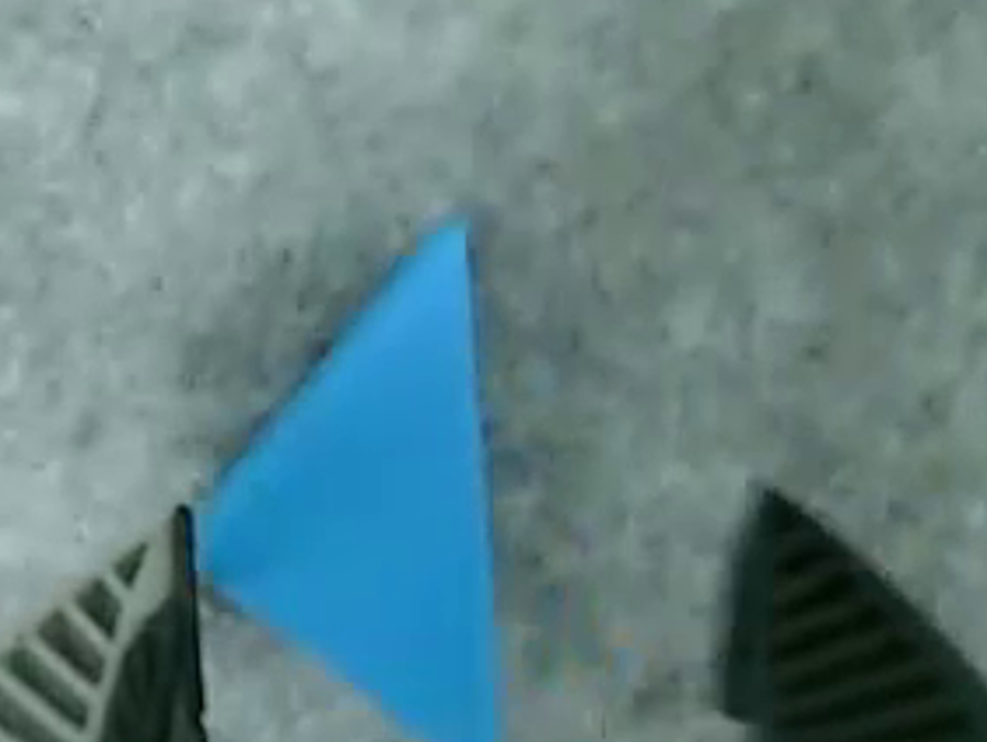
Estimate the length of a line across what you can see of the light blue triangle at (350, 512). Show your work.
Actual size ~ 2.2 cm
Opposite edges: (199, 522), (489, 504)
Apparent size = sqrt((489 - 199)**2 + (522 - 504)**2) = 291 px
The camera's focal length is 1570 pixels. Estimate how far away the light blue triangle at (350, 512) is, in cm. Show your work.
Depth = focal length * actual size / apparent size = 1570 * 2.2 / 291 = 11.9 cm
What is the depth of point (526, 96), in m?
0.125
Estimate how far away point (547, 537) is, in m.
0.135
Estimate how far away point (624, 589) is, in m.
0.136
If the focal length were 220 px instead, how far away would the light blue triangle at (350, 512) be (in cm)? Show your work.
Depth = focal length * actual size / apparent size = 220 * 2.2 / 291 = 1.7 cm
